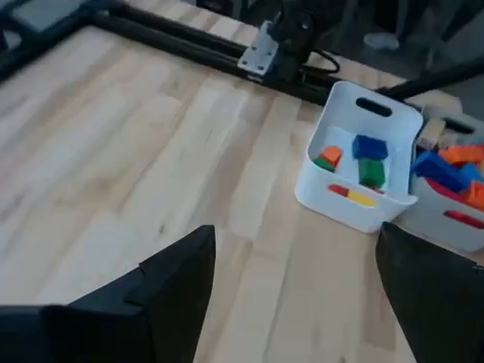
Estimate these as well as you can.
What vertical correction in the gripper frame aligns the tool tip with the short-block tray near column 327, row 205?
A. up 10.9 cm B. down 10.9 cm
B
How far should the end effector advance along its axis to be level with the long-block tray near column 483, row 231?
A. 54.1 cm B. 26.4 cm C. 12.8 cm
B
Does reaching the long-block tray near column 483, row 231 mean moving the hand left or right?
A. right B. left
A
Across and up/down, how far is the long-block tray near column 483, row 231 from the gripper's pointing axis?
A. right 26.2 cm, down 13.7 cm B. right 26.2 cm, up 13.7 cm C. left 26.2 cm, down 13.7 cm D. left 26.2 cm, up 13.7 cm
A
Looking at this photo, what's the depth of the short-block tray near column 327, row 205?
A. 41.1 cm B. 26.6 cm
A
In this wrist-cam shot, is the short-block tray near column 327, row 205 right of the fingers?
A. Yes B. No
A
